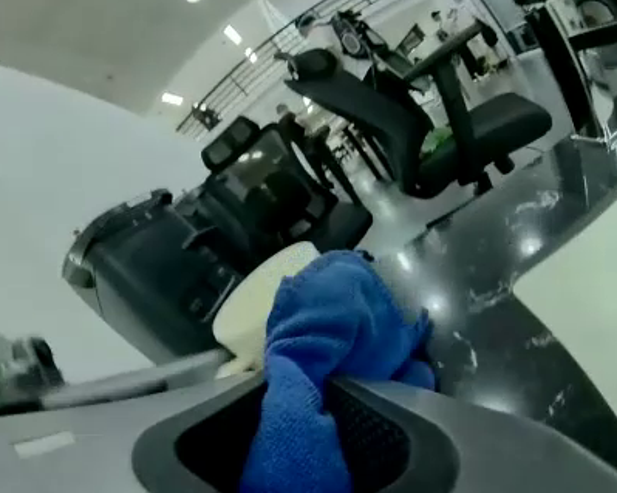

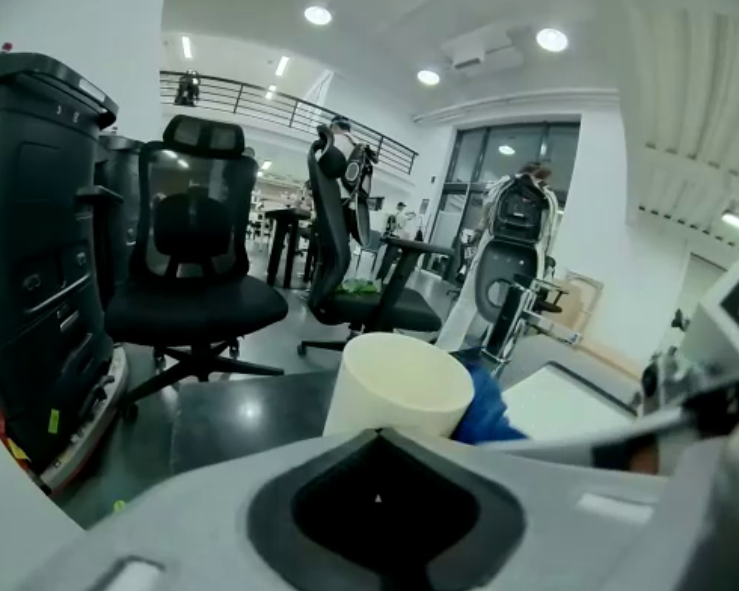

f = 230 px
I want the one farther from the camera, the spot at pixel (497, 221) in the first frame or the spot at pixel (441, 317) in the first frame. spot at pixel (497, 221) in the first frame
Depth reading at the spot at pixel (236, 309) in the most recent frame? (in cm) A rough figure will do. 58
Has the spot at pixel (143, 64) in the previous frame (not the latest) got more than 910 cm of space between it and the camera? no
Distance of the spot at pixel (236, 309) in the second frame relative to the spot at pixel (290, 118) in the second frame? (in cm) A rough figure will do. 571
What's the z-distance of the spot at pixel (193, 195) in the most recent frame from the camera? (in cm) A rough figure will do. 77
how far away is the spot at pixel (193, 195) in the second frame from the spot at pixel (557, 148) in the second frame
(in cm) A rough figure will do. 619
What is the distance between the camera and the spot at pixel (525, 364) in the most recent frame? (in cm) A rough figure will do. 44
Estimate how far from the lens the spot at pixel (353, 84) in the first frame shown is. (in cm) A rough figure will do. 90
